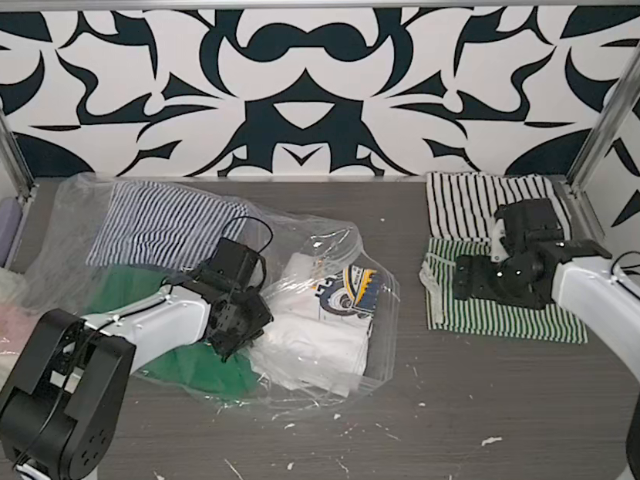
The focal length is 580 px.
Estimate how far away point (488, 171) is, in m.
1.232
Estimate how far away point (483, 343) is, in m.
0.990
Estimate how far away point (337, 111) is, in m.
1.144
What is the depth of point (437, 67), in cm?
108.2
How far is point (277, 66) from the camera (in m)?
1.071
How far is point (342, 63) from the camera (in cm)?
106.7
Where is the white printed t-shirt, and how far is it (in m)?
(319, 332), 0.982 m
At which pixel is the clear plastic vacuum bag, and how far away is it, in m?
(334, 333), 0.977 m
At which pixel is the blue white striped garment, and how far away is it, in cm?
(142, 223), 105.7 cm
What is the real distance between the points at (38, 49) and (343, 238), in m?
0.630
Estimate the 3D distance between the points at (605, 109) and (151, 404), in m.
1.002
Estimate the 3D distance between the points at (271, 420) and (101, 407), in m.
0.457
